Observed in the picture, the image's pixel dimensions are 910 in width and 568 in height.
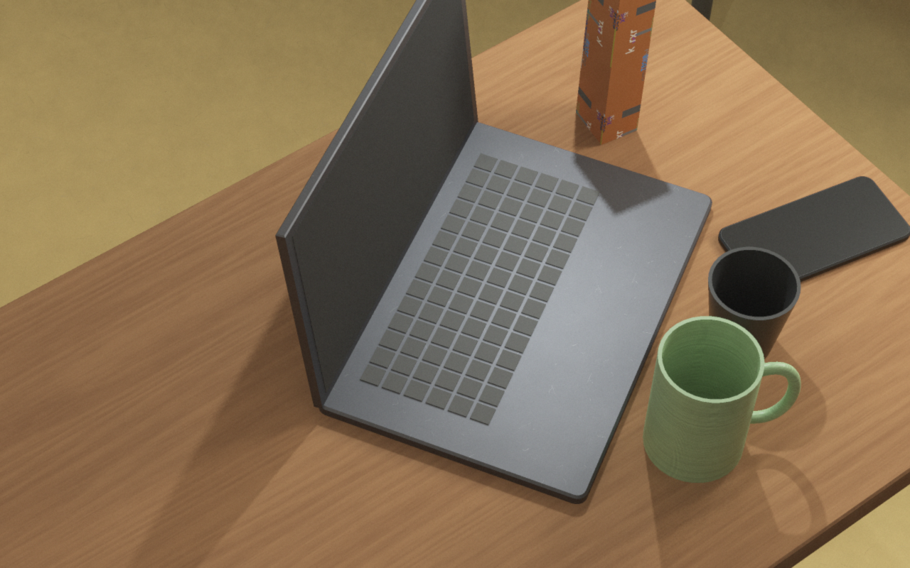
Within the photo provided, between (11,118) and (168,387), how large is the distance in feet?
3.885

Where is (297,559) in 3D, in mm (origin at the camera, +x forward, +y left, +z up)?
(1543, 119, -209)

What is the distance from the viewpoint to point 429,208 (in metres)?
1.740

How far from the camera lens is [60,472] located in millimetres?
1584

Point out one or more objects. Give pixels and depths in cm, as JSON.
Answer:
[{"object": "laptop", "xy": [477, 273], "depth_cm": 170.0}, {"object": "cup", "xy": [753, 292], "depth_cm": 167.1}]

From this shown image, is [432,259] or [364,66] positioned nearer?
[432,259]

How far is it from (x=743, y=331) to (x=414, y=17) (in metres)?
0.356

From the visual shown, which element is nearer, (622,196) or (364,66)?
(622,196)

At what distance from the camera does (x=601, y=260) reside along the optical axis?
1.713 meters

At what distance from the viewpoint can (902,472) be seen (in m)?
1.606

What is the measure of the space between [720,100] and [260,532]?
0.603 metres

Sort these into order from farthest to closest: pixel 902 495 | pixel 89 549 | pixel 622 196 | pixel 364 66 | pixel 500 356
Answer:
pixel 364 66 → pixel 902 495 → pixel 622 196 → pixel 500 356 → pixel 89 549

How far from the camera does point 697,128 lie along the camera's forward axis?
1.825 meters

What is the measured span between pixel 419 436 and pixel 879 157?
51.41 inches

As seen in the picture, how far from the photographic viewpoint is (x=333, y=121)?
273.6 centimetres

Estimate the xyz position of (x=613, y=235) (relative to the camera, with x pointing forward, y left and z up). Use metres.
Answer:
(1.731, -0.135, 0.041)

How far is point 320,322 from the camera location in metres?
1.565

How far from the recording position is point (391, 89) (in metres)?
1.586
